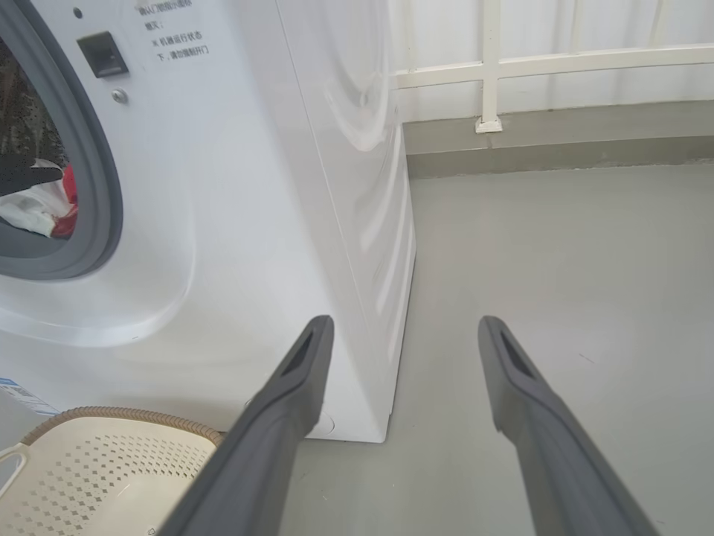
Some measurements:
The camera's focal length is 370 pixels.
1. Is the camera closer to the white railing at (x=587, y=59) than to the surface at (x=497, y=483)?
no
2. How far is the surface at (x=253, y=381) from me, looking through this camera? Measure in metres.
0.404 m
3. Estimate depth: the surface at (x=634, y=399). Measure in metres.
0.450 m
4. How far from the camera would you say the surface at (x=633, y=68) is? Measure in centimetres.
100.7 cm
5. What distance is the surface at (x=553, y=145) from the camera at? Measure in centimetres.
93.9 cm
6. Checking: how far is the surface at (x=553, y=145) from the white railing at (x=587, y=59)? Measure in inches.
9.8 in
